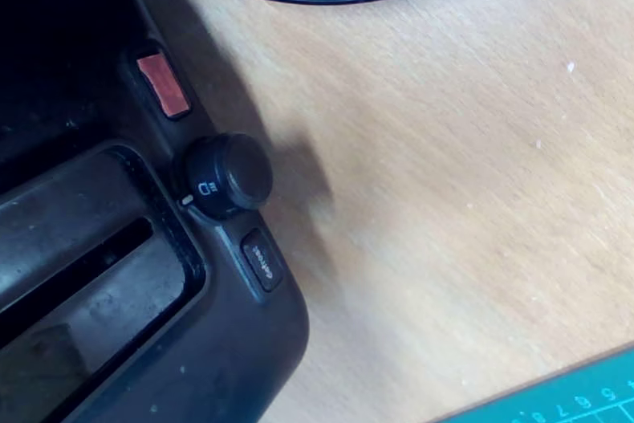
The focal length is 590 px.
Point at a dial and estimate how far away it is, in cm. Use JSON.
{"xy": [229, 174], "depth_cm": 24.7}
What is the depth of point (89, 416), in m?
0.204
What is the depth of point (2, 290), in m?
0.182
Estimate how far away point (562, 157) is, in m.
0.261
